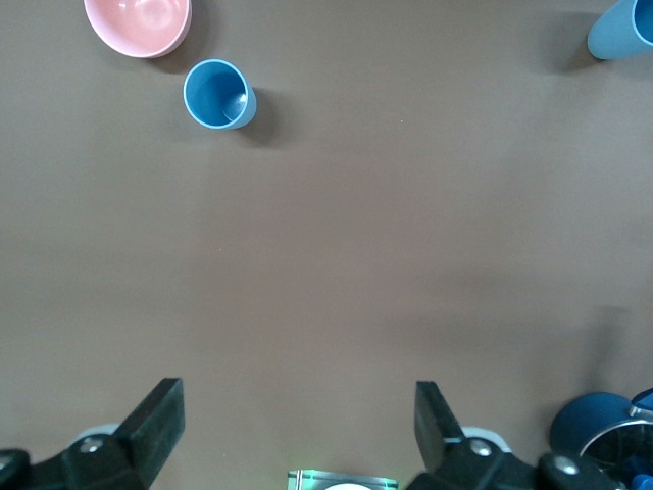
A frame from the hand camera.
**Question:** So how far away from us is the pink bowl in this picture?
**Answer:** About 0.544 metres.

